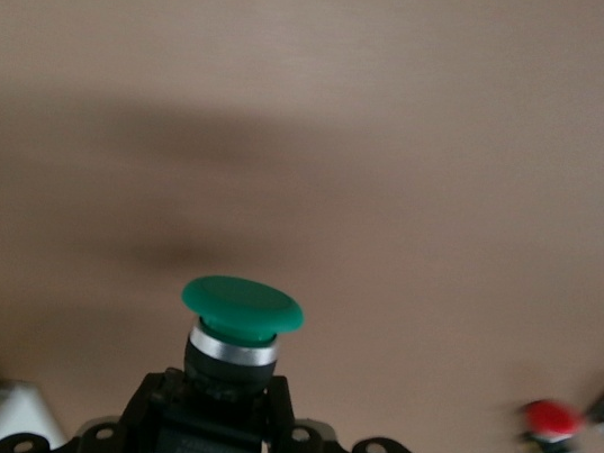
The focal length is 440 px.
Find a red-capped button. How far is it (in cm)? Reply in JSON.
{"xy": [550, 418], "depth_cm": 40.2}
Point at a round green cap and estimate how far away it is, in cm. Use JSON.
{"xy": [245, 311], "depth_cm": 13.4}
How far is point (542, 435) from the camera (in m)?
0.399
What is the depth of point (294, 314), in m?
0.139
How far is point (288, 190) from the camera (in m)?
0.347
